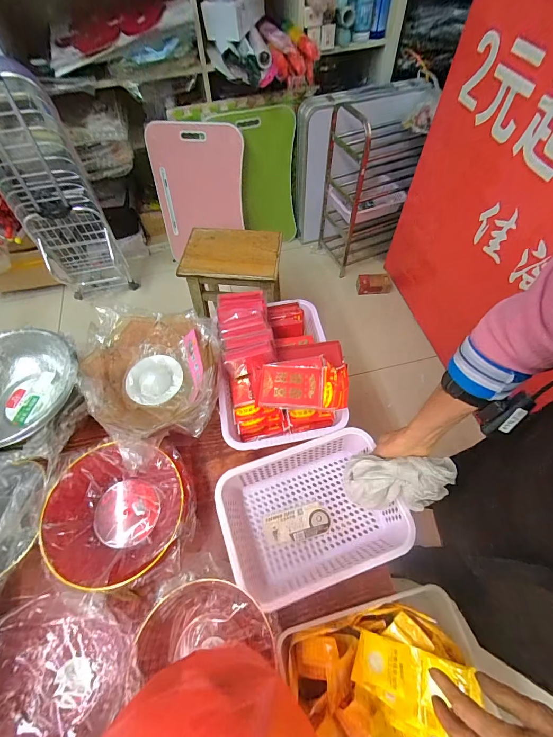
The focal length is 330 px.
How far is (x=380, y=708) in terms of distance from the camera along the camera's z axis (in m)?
0.44

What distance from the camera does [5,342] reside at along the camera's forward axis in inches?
26.96

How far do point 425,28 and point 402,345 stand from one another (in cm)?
119.3

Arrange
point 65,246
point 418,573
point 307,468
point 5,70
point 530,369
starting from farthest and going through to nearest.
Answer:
point 65,246
point 5,70
point 418,573
point 307,468
point 530,369

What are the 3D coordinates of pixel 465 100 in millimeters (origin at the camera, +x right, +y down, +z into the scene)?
(530, -750, 924)

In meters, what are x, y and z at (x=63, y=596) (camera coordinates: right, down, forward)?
(-0.337, 0.360, 0.521)

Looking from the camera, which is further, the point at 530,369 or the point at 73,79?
the point at 73,79

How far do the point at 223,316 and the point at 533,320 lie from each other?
0.56m

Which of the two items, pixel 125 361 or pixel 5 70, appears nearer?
pixel 125 361

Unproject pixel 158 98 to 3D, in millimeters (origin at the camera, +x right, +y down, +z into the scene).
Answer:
(-457, -1049, 1279)

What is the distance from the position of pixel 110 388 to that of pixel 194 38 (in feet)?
4.22

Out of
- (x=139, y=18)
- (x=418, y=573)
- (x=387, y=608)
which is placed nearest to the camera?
(x=387, y=608)

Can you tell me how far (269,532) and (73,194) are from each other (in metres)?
1.39

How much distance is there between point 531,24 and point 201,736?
4.457 feet

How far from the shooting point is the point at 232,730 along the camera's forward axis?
316 mm

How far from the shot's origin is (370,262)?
165.3cm

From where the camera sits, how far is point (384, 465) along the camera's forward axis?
545 millimetres

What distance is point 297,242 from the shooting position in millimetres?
1795

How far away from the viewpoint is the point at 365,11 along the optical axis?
1117 millimetres

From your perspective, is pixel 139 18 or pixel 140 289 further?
pixel 140 289

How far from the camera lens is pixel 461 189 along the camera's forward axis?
1.25 meters

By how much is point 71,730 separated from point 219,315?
715 mm

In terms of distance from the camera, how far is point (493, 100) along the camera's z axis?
84.9 cm
